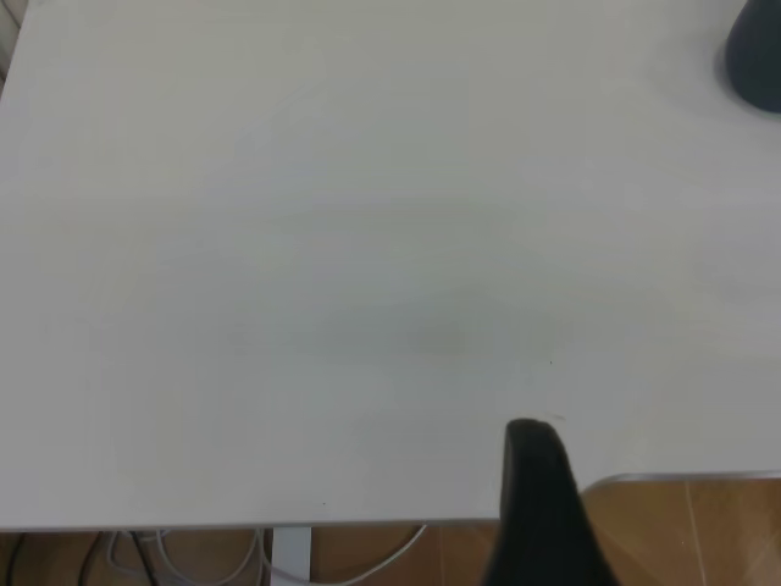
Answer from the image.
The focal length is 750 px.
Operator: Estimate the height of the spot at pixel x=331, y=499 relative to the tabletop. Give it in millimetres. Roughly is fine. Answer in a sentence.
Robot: Its height is 0 mm.
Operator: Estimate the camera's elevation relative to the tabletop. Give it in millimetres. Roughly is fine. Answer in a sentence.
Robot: It's 457 mm up.
